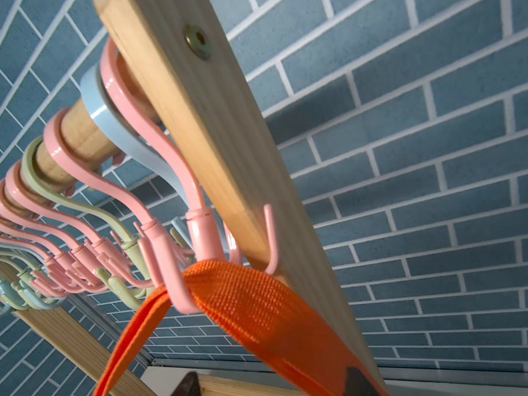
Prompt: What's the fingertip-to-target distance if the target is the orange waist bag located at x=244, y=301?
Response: Distance is 27 mm.

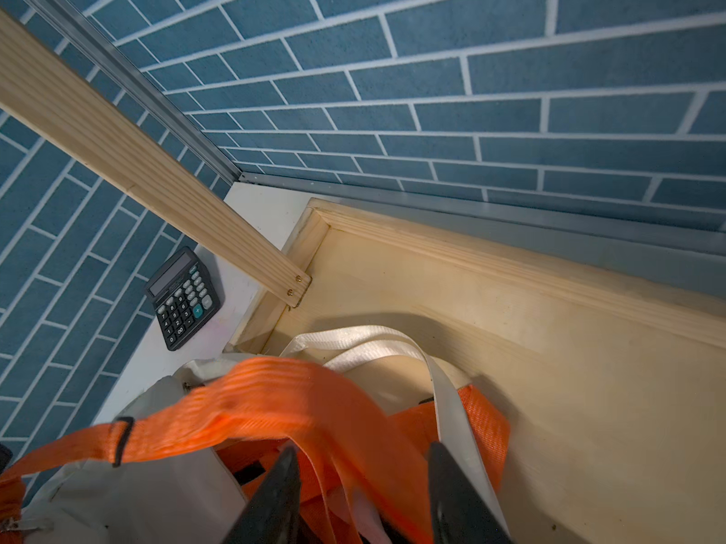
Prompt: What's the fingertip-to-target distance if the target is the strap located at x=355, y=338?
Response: Distance is 263 mm.

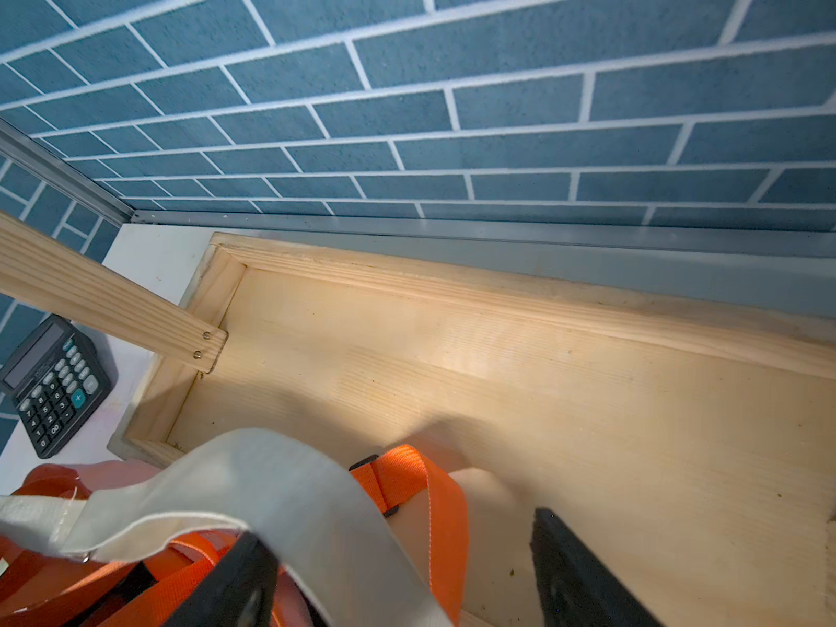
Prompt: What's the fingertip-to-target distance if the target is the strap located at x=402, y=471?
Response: Distance is 173 mm.

